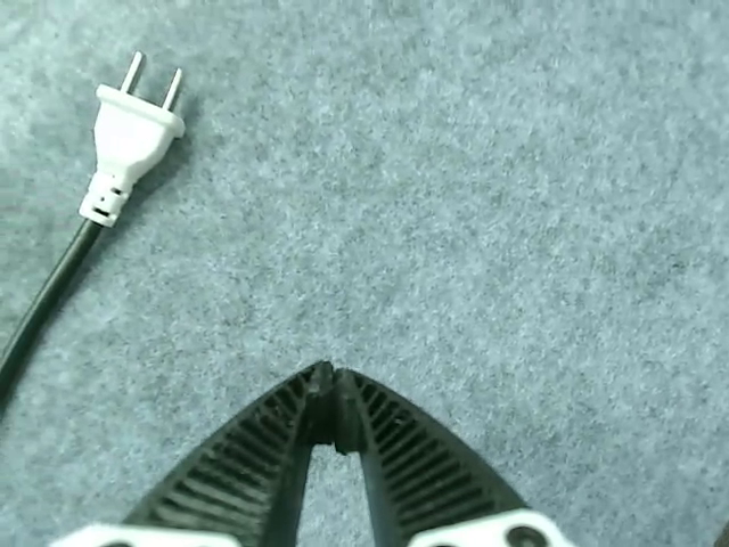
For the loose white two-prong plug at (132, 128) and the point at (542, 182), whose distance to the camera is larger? the point at (542, 182)
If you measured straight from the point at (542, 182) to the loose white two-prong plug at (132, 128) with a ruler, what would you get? 138mm
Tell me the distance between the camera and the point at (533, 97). 191mm
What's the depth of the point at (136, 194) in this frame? 162mm
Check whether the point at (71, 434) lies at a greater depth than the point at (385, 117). no
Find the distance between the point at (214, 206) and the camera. 166mm
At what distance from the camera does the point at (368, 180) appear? 176mm
